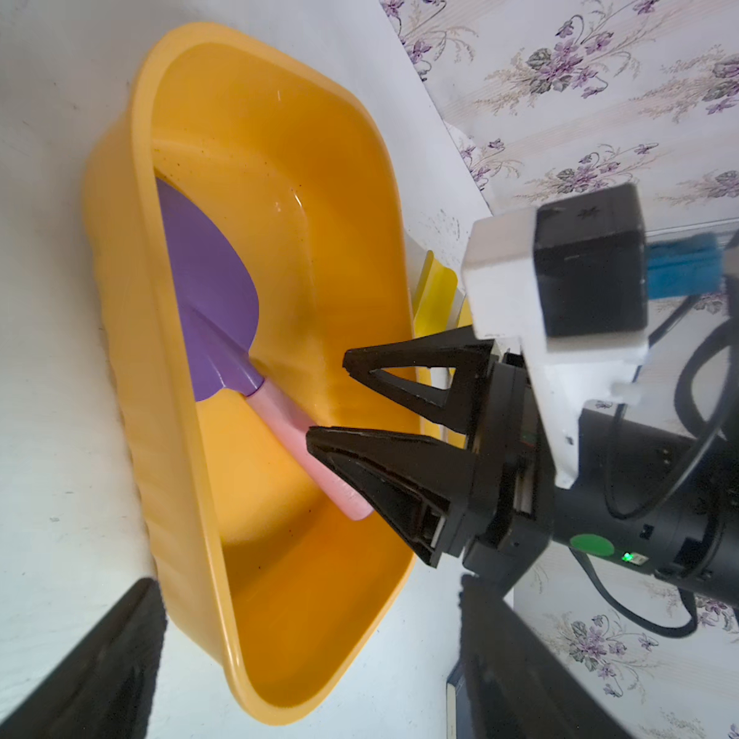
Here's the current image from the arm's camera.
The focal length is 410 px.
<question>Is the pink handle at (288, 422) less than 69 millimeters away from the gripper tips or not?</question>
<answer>no</answer>
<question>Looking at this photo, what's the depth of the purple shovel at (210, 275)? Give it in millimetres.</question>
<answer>196 millimeters</answer>
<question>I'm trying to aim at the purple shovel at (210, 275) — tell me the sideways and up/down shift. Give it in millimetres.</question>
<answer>52 millimeters to the left, 35 millimeters up</answer>
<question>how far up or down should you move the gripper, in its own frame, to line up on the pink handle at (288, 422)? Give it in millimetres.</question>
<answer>38 millimeters down</answer>
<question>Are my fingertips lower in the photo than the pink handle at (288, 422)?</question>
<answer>yes</answer>
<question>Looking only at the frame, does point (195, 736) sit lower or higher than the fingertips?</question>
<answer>lower</answer>
